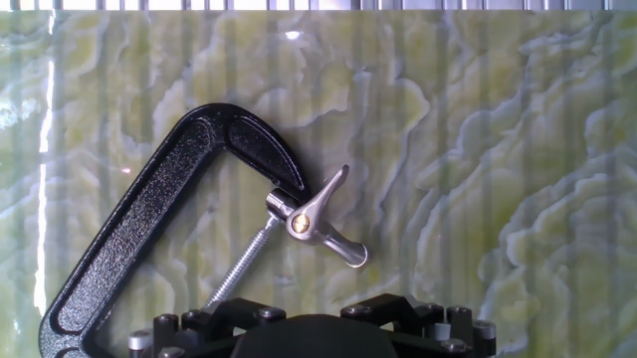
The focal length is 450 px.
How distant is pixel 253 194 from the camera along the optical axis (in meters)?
0.427

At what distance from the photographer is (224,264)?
427mm

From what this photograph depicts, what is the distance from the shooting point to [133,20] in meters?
0.425

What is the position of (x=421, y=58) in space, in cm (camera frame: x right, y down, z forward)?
(9.6, -11.2, 43.1)

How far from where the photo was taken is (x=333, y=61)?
0.429m

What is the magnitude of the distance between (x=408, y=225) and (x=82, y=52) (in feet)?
1.143

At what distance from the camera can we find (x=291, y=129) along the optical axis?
0.428 m

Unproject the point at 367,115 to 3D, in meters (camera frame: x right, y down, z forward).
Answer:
(0.044, -0.057, 0.430)

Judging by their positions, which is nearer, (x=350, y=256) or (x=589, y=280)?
(x=350, y=256)

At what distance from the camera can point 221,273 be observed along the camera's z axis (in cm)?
42.7

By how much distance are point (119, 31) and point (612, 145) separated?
18.95 inches

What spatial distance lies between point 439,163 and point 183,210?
0.247 m

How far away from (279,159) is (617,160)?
0.324 metres

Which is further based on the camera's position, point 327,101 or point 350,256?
point 327,101

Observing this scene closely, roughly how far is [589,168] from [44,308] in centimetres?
53.3

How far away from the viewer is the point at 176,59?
0.426 m

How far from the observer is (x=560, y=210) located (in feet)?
1.421

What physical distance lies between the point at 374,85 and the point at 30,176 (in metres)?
0.335

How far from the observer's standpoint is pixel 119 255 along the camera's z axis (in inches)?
16.22

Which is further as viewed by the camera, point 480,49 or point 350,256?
point 480,49

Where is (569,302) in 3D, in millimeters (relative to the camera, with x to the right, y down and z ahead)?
(238, 123, 433)
